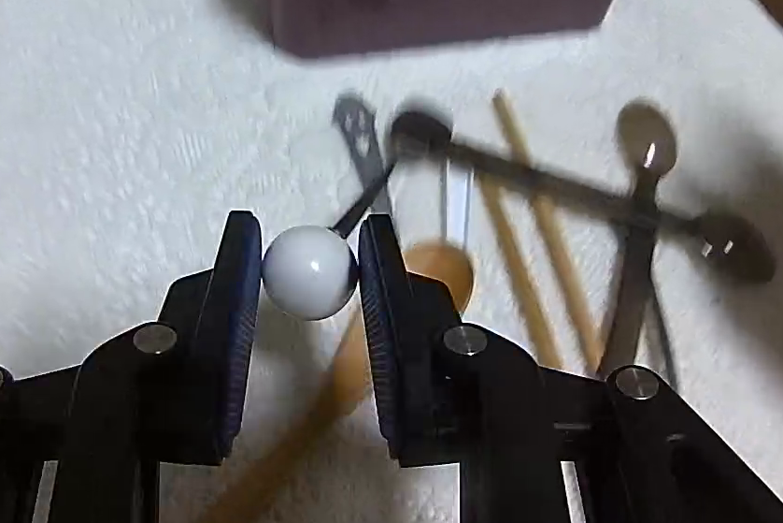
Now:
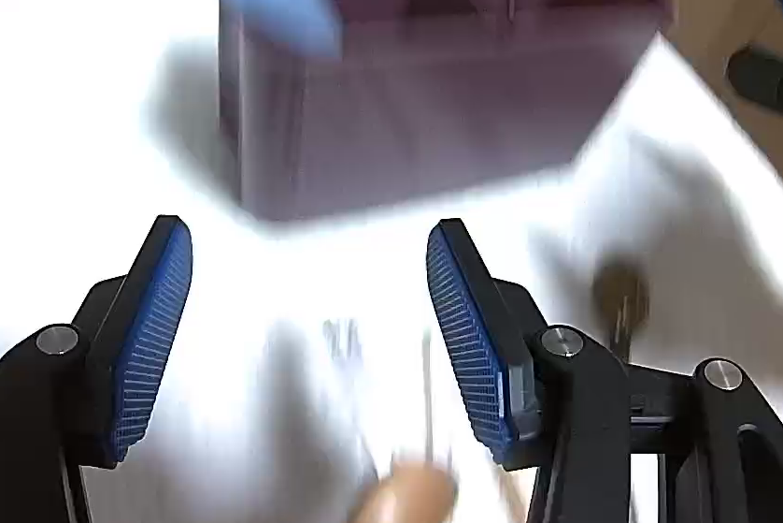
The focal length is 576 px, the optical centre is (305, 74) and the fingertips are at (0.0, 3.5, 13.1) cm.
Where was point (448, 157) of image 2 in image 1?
[473, 11]
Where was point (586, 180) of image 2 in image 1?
[611, 40]
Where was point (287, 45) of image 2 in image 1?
out of view
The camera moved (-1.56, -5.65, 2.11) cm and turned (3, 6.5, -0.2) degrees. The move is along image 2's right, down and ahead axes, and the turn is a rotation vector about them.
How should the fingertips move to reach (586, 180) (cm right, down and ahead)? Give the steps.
In image 1: (611, 40)
Lens distortion: too large to triangulate
Estimated depth ~ 27.3 cm
Right of the camera ~ 14.7 cm
Down from the camera ~ 5.6 cm
Offset = (right, down, depth) - fingertips = (14.7, 5.6, 27.3) - (0.0, 3.5, 13.1) = (14.7, 2.1, 14.2) cm
Between the fingers? no
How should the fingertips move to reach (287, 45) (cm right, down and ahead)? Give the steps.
In image 1: out of view, so can't triangulate
Estimated depth ~ 16.1 cm
Right of the camera = (x - centre x) * depth / focal length = (287 - 305) * 16.1 / 576 = -0.5 cm
Down from the camera = (y - centre y) * depth / focal length = (45 - 74) * 16.1 / 576 = -0.8 cm
Offset = (right, down, depth) - fingertips = (-0.5, -0.8, 16.1) - (0.0, 3.5, 13.1) = (-0.5, -4.3, 3.0) cm
Between the fingers? no
